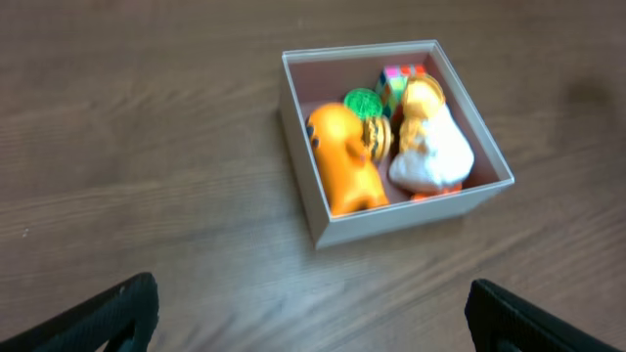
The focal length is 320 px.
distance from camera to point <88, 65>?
40.8 centimetres.

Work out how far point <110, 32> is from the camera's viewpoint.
43.7 centimetres.

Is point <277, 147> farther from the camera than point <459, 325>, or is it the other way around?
Point <277, 147>.

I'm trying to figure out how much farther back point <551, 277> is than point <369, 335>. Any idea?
5.3 centimetres.

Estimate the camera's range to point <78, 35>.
42.8 centimetres.

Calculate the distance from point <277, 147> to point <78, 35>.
31.8 centimetres.

